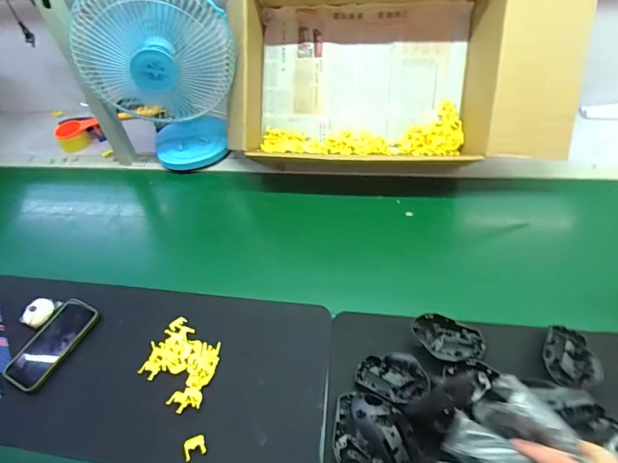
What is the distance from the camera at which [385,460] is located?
1.763ft

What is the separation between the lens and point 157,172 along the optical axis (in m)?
1.091

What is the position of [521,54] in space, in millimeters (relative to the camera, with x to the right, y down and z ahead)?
(403, -340, 778)

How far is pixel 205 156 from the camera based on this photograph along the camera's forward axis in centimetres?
102.4

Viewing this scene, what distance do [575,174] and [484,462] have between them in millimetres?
775

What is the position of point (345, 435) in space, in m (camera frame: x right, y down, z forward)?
(0.051, 0.296, 0.583)

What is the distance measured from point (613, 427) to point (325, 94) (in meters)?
0.844

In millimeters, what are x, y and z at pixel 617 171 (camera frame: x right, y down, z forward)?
(801, -158, 1083)

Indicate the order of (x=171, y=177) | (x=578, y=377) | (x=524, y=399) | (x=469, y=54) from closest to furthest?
(x=524, y=399), (x=578, y=377), (x=469, y=54), (x=171, y=177)

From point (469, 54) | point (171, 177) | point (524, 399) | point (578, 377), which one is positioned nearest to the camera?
point (524, 399)

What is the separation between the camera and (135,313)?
71.8 centimetres

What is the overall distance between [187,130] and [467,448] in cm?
90.7

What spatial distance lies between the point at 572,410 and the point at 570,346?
0.194 metres

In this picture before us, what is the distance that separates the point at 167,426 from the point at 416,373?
0.395 m

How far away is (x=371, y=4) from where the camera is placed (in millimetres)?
960

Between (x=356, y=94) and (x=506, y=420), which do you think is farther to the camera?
(x=356, y=94)

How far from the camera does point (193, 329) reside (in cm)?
70.2

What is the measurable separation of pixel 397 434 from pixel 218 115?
0.812 m

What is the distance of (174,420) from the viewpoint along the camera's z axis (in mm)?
614

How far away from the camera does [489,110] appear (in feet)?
2.674

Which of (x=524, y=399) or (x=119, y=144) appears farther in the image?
(x=119, y=144)

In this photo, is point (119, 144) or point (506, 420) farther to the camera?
point (119, 144)

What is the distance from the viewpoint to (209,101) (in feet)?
3.139
